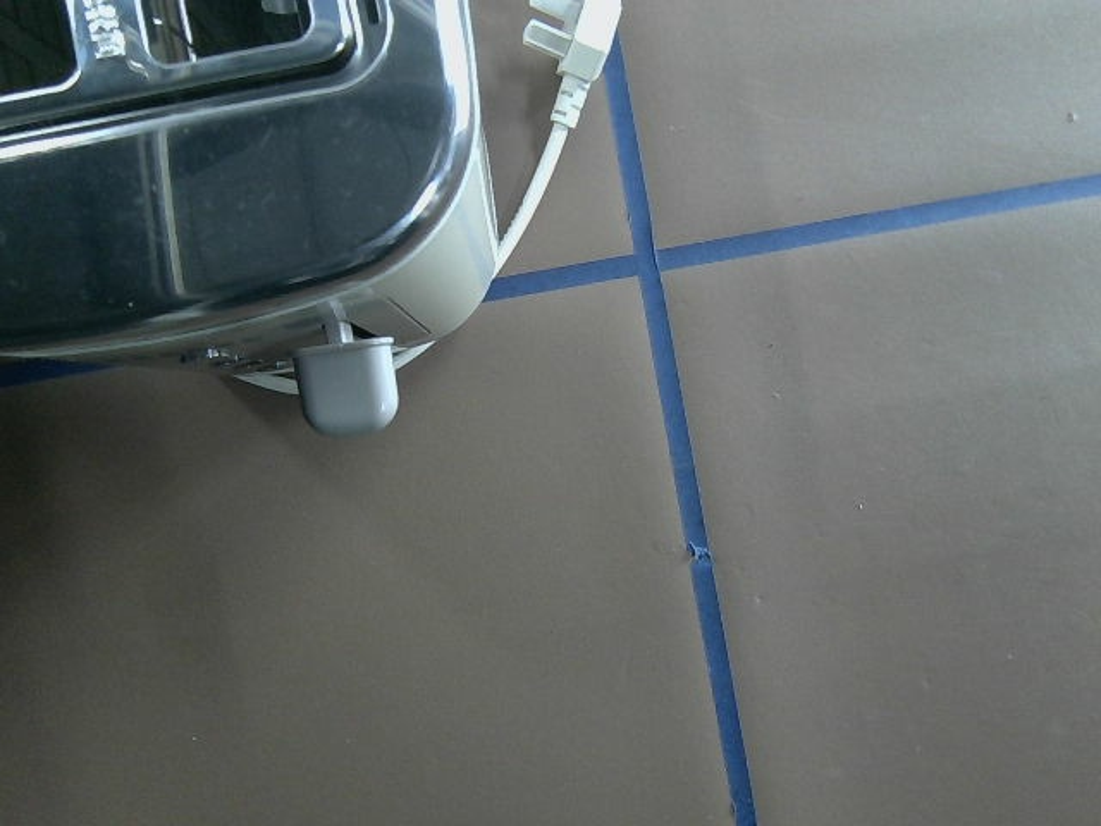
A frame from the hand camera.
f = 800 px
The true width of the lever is 26 mm.
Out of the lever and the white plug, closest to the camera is the lever.
